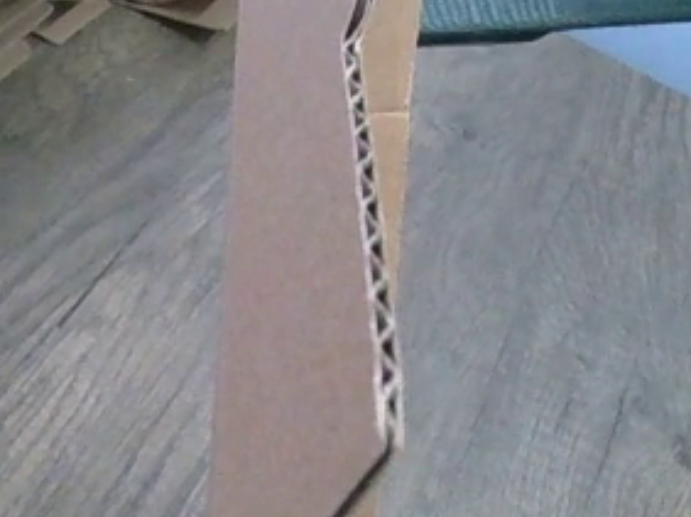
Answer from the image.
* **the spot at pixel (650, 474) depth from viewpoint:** 16.8 inches
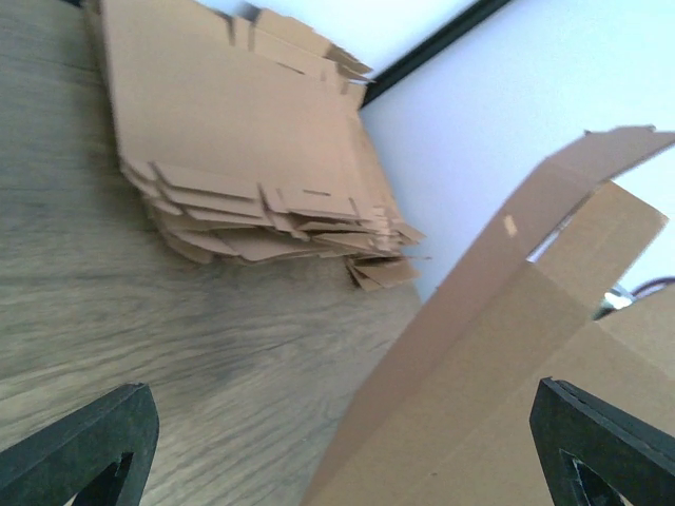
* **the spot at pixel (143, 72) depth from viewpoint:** 16.2 inches
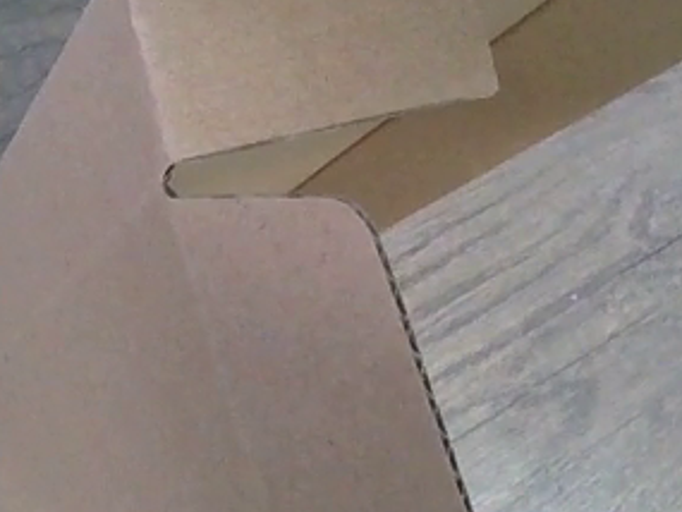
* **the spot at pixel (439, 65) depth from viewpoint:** 4.5 inches
